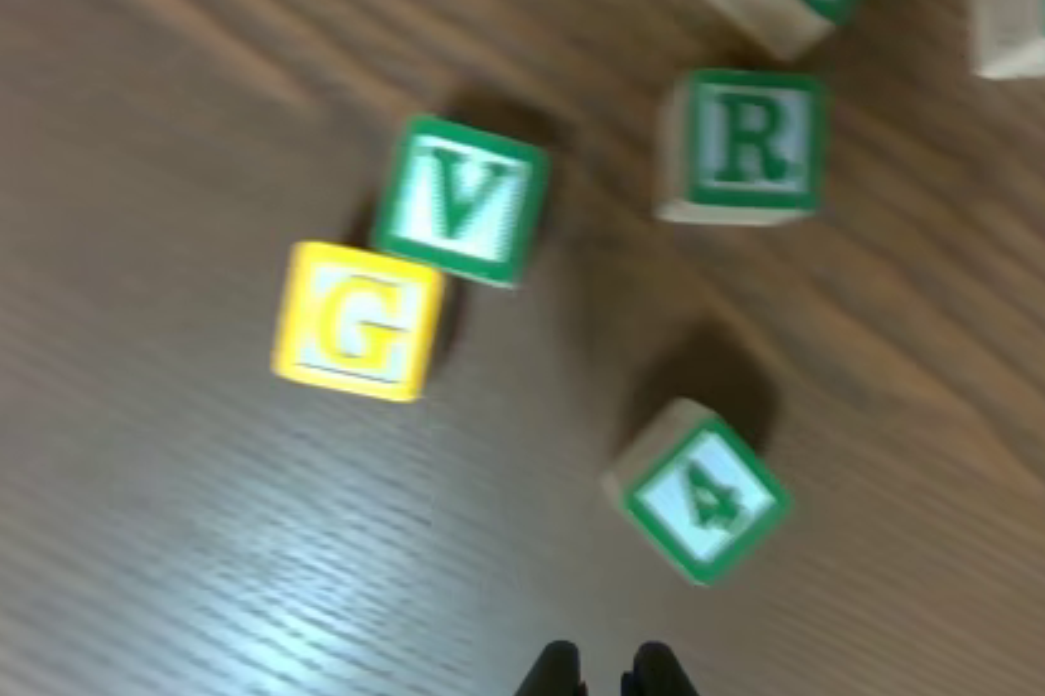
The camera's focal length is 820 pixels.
gripper opening for the green-lettered block near column 460, row 208 = 31 millimetres
the green-lettered block near column 460, row 208 distance to camera = 175 millimetres
